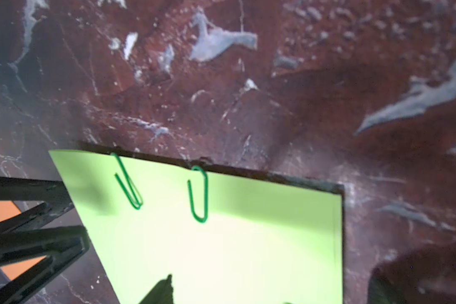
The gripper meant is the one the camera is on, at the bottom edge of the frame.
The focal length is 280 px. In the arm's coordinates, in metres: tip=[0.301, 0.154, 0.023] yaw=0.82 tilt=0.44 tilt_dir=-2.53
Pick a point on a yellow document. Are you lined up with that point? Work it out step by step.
Yellow document: at (249, 261)
Spot straight below the gripper: (287, 261)
Gap right in the image ≈ -0.017 m
Gap up in the image ≈ -0.008 m
Image right, in the arm's axes = (cos(yaw), sin(yaw)) = (cos(0.82), sin(0.82)) = (0.682, 0.731)
Image up, in the arm's axes = (-sin(yaw), cos(yaw)) = (-0.731, 0.682)
Move = gap right × image right + gap up × image up = -0.017 × (0.682, 0.731) + (-0.008) × (-0.731, 0.682) = (-0.006, -0.018) m
Goal = tip + move = (0.301, 0.154) + (-0.006, -0.018) = (0.295, 0.136) m
Length of the move = √((-0.006)² + (-0.018)²) = 0.019 m
Lined up (within 0.02 m)? 0.019 < 0.02, so yes
